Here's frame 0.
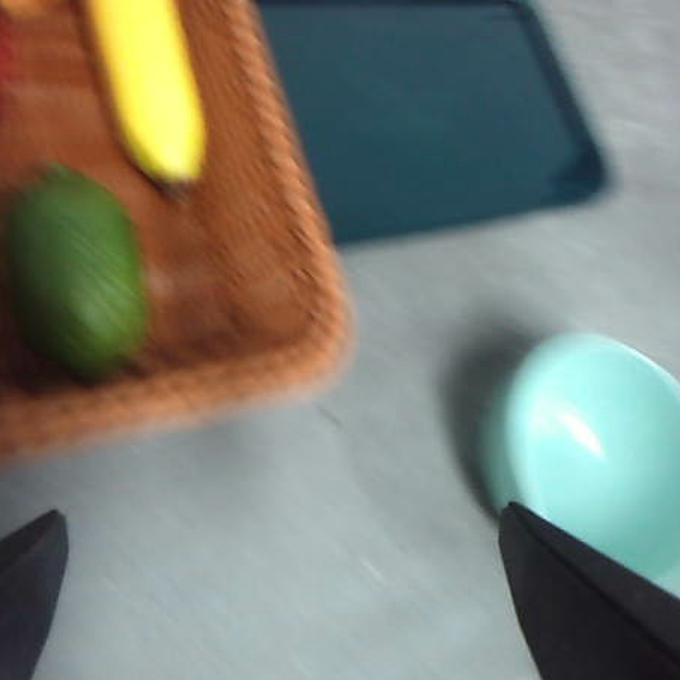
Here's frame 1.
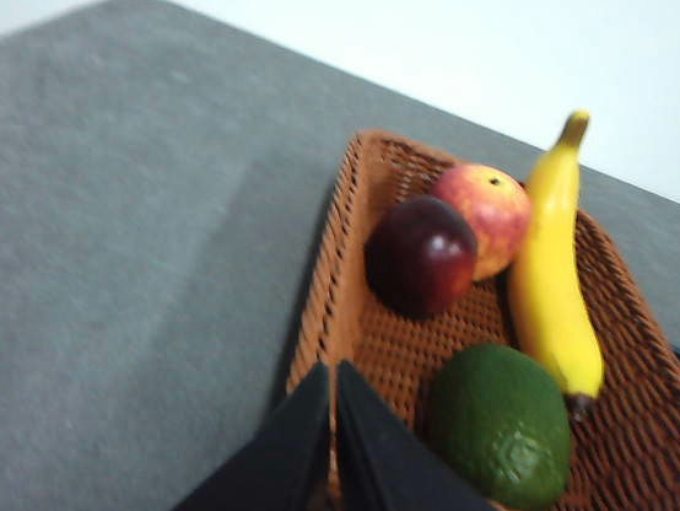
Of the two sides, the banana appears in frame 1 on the right.
